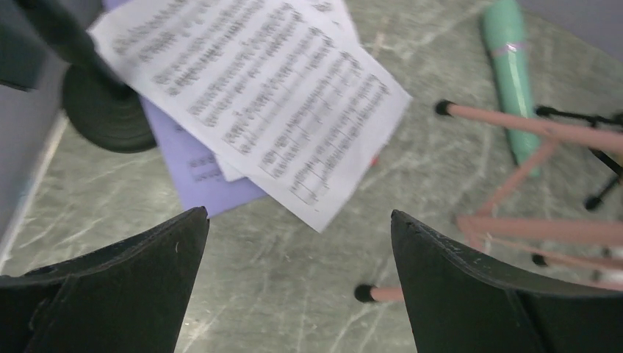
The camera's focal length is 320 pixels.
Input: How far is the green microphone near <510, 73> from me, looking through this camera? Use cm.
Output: 41.2
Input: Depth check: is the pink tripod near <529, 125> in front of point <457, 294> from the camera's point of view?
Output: no
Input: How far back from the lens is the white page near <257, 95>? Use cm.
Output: 34.4
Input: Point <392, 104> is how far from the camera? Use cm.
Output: 39.0
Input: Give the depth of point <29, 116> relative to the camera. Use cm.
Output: 27.9
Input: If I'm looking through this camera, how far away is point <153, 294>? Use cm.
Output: 9.9
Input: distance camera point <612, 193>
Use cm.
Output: 47.9
